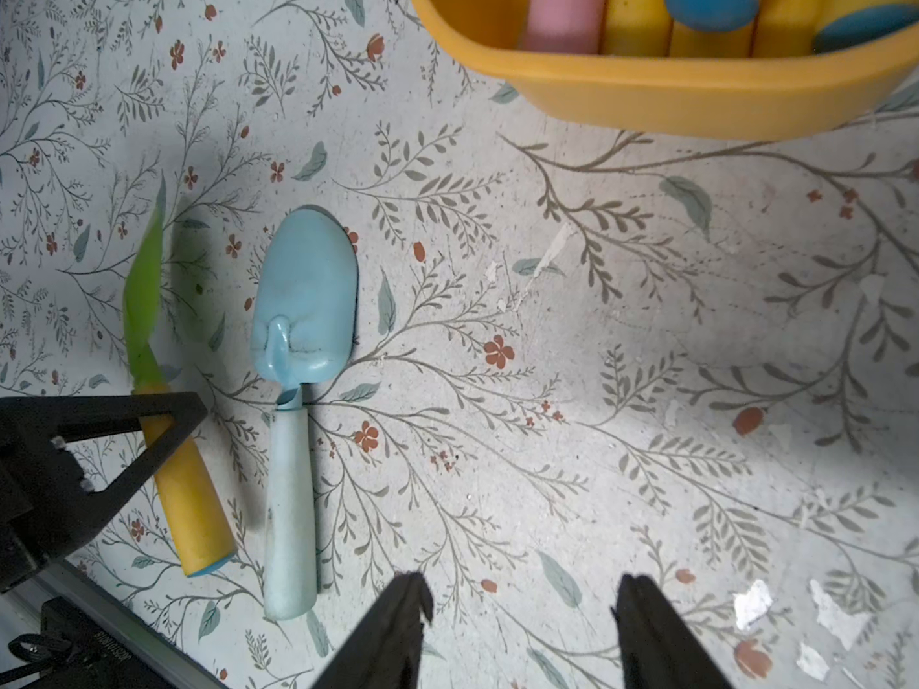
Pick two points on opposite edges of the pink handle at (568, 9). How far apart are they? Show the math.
Physical size ≈ 2.4 cm
Endpoints: (531, 5), (603, 14)
Size in pixels = √((603 − 531)² + (14 − 5)²) = 73 px
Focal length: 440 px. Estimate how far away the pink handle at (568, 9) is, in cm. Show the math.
Depth = focal length × physical size ÷ size in pixels = 440 × 2.4 ÷ 73 = 14.5 cm
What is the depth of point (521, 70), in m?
0.12
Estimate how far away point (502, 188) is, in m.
0.20
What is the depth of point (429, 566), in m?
0.22
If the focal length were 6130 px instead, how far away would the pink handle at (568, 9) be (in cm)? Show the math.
Depth = focal length × physical size ÷ size in pixels = 6130 × 2.4 ÷ 73 = 201.5 cm
